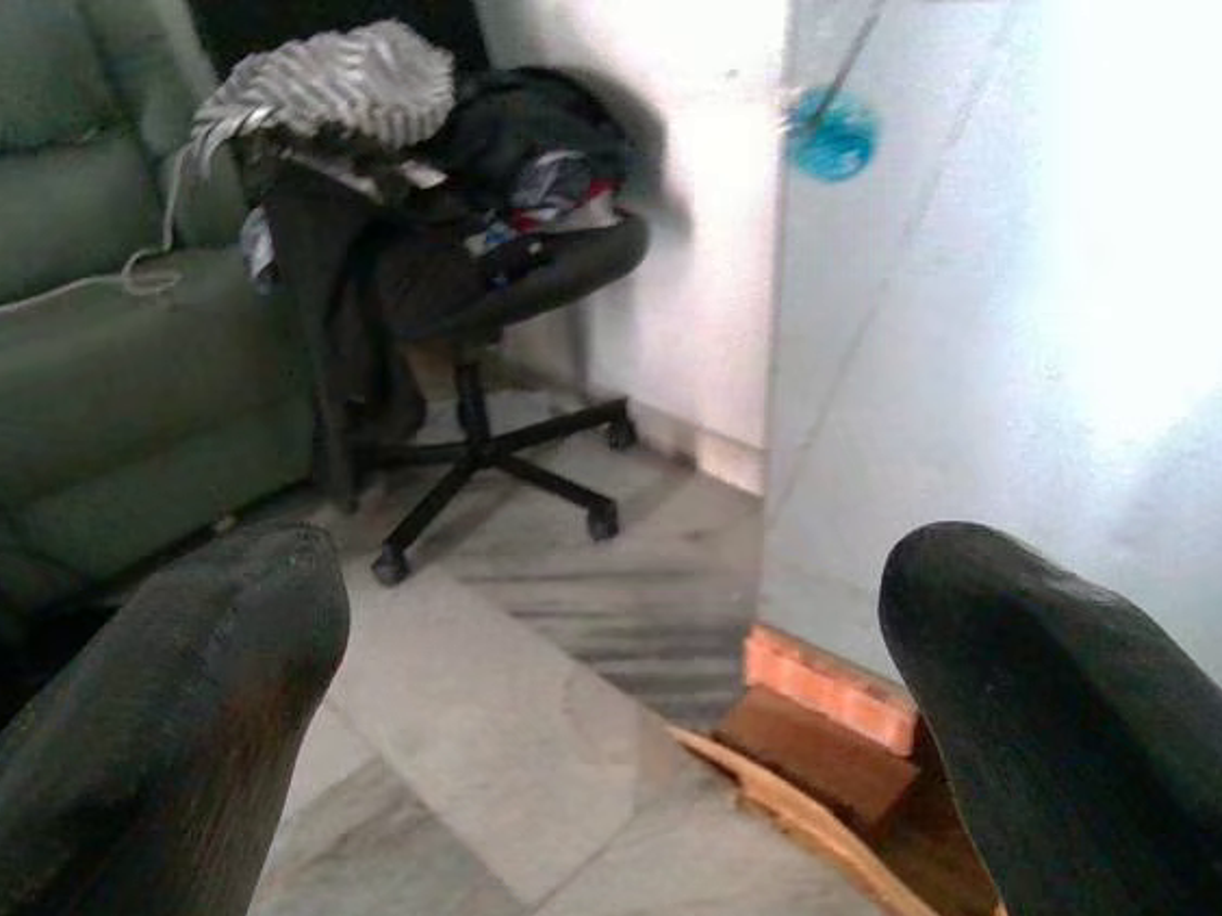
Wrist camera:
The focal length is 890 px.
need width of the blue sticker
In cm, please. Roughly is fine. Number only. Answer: 6
